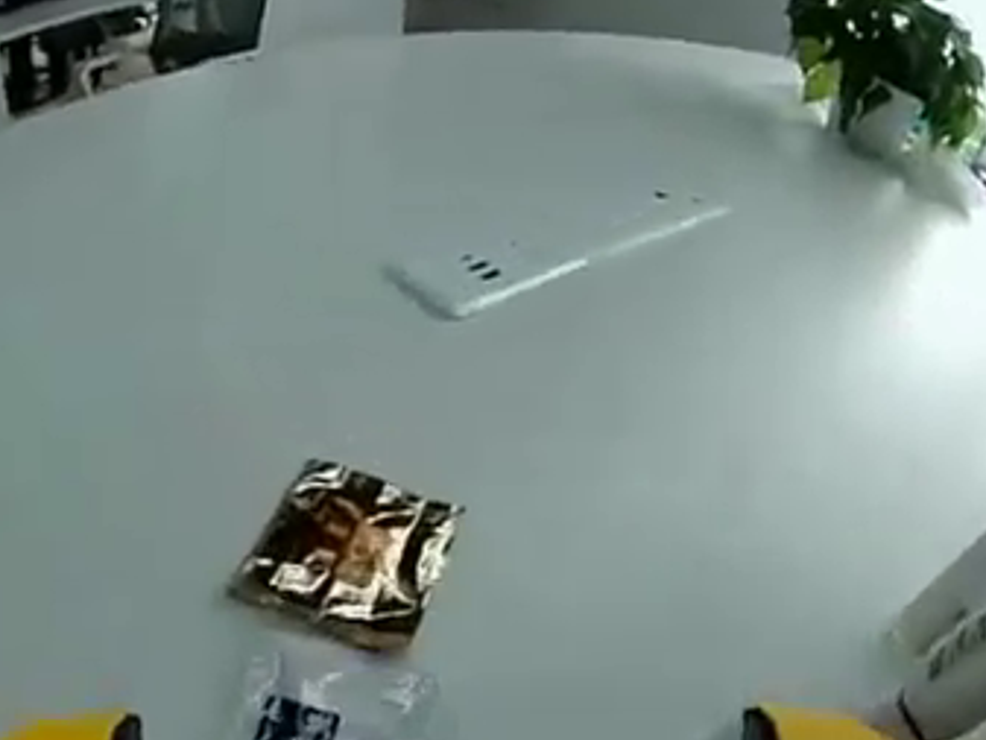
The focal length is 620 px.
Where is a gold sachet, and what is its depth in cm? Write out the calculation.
Location: (352, 551)
Endpoints: (269, 518), (431, 587)
Size in pixels = sqrt((431 - 269)^2 + (587 - 518)^2) = 176 px
True size: about 6.0 cm
Depth = focal length * true size / size in pixels = 620 * 6.0 / 176 = 21.1 cm
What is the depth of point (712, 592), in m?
0.202
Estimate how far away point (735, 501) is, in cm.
23.1
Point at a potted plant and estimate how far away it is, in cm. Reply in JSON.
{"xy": [899, 54], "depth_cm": 55.6}
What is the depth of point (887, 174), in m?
0.659
